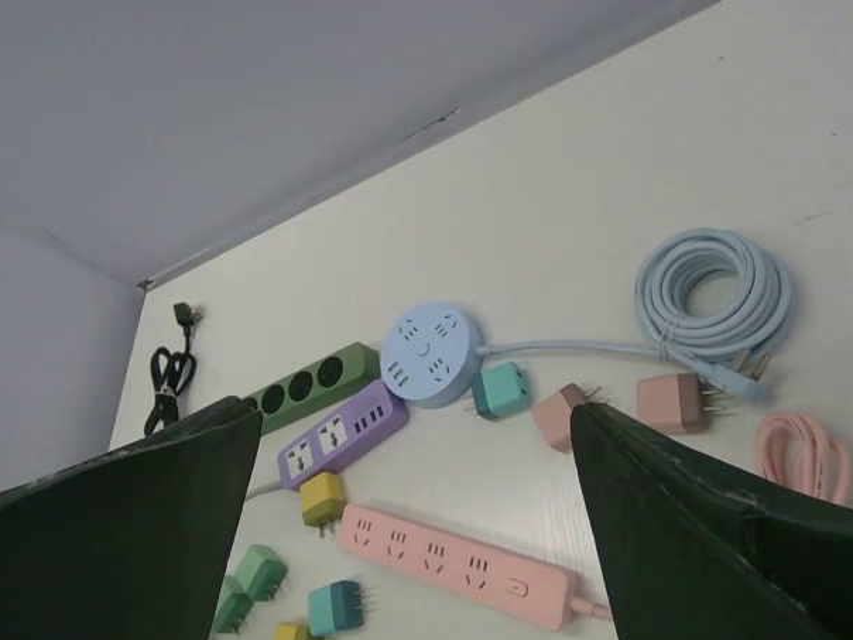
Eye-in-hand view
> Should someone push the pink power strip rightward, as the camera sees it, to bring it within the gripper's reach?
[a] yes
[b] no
b
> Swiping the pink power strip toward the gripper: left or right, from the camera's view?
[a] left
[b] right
a
